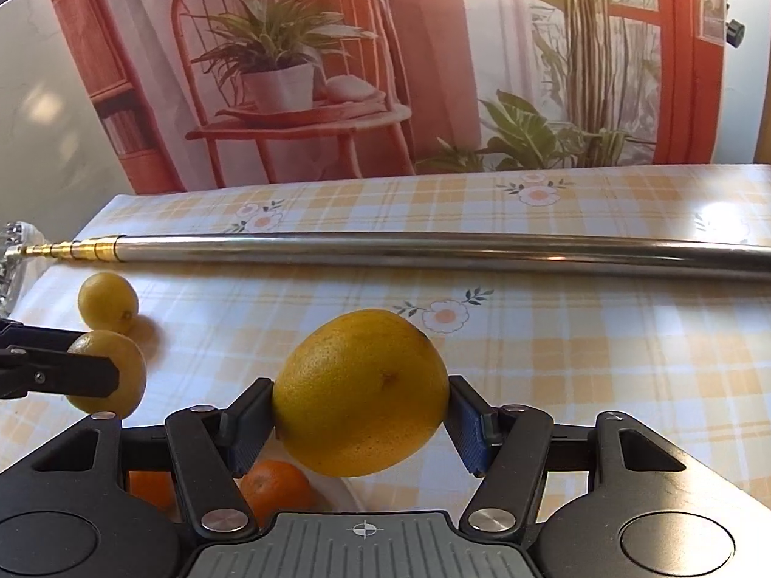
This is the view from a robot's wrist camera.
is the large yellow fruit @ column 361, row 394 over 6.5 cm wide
No.
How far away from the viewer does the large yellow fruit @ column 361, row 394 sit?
11.4 cm.
